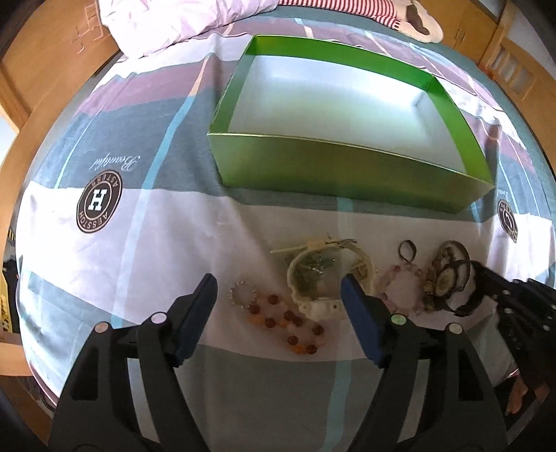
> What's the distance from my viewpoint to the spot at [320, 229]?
18.3 centimeters
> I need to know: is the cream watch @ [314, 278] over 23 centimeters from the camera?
no
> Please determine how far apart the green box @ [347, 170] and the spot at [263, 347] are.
15.1 centimeters
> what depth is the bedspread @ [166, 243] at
17.2 centimeters
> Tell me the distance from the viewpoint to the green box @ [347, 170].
15.5 centimeters
